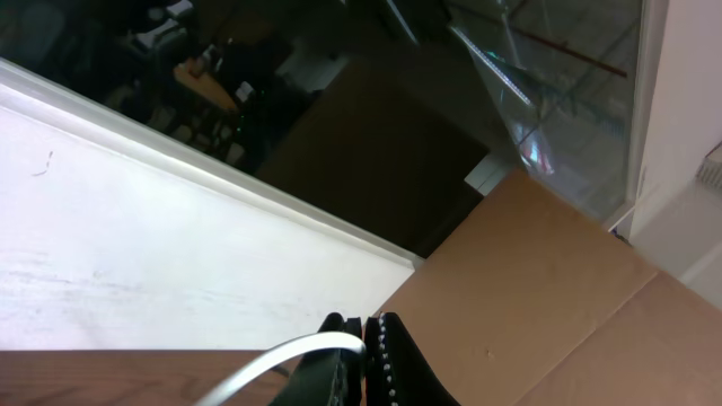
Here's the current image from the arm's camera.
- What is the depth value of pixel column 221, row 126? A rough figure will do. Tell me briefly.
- Measured from the camera, pixel column 221, row 126 is 588 millimeters away.
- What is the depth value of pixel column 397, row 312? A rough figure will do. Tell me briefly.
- Measured from the camera, pixel column 397, row 312 is 1092 millimeters away.
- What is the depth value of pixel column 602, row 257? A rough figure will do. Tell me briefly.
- Measured from the camera, pixel column 602, row 257 is 843 millimeters away.
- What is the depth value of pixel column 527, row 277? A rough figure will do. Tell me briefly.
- Measured from the camera, pixel column 527, row 277 is 924 millimeters away.
